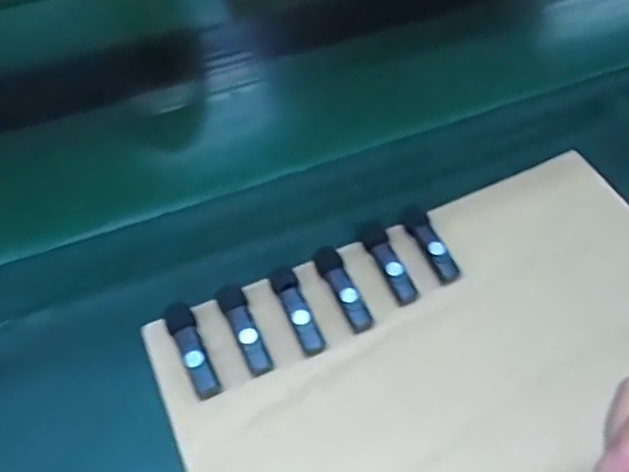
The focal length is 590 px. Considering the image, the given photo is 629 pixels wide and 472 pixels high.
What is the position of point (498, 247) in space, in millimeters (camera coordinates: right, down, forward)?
(129, 8, 408)

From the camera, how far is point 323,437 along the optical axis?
0.36 m

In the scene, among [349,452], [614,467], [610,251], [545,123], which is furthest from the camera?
[545,123]

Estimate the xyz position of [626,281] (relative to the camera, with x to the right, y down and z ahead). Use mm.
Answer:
(213, 31, 393)

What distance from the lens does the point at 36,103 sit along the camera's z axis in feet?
2.73

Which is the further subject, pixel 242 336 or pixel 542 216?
pixel 542 216

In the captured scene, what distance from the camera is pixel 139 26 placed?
794 millimetres

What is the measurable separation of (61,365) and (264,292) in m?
0.13

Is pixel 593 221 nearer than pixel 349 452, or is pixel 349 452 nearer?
pixel 349 452

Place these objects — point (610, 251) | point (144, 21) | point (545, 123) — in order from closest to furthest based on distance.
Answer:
point (610, 251) → point (545, 123) → point (144, 21)

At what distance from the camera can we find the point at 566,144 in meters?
0.48

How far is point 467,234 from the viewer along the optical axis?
41.0 centimetres

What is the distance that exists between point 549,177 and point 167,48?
571 mm

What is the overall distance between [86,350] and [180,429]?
81mm

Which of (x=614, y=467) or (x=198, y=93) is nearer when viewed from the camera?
(x=614, y=467)

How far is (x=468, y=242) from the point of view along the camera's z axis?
407mm

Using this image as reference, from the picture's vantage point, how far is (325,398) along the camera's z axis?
0.37 metres

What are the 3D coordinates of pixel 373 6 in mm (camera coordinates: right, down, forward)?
(91, -352, 902)

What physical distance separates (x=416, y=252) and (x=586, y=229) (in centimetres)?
12.5

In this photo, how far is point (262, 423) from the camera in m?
0.36

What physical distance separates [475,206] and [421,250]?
0.180ft

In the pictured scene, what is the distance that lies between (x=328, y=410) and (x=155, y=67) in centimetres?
60.9

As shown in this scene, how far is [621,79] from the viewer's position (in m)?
0.52
